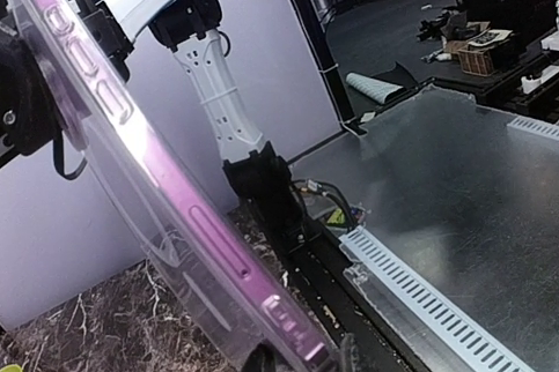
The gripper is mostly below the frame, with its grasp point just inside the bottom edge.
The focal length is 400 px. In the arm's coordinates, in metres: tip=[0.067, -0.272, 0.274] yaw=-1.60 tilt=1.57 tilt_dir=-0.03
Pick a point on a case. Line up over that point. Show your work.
Case: pixel (240, 305)
Going straight down, the gripper lands at: (307, 361)
Gap right in the image ≈ -0.009 m
Gap up in the image ≈ 0.004 m
Image right, in the arm's axes = (cos(yaw), sin(yaw)) = (cos(-1.60), sin(-1.60)) = (-0.029, -1.000)
Image up, in the arm's axes = (-sin(yaw), cos(yaw)) = (1.000, -0.029)
Move = gap right * image right + gap up * image up = -0.009 * (-0.029, -1.000) + 0.004 * (1.000, -0.029) = (0.004, 0.009) m
New position = tip + move = (0.067, -0.272) + (0.004, 0.009) = (0.071, -0.263) m
Length of the move = sqrt(0.004^2 + 0.009^2) = 0.010 m
Lined up before the move (within 0.02 m)? 0.010 < 0.02, so yes
